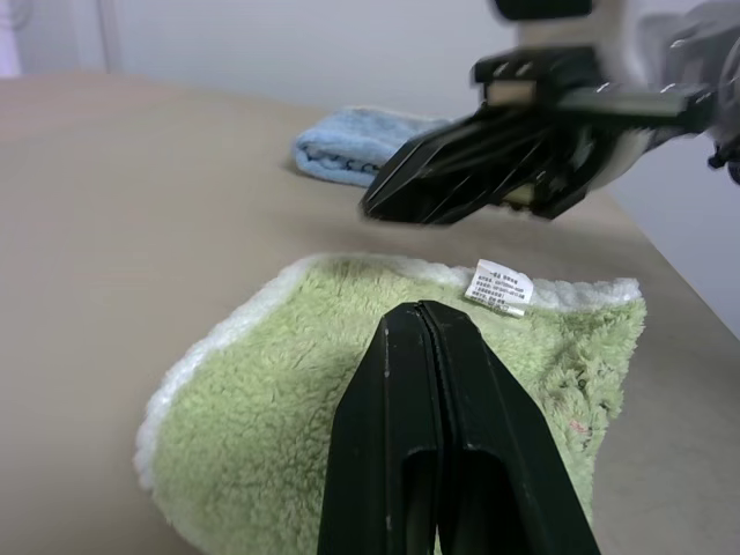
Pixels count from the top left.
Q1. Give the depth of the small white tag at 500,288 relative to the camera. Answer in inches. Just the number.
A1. 7.1

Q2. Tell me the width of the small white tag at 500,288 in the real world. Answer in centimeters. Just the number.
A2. 2.3

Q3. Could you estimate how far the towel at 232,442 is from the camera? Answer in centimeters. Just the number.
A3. 11.1

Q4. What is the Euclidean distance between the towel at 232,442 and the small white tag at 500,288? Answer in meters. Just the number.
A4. 0.115

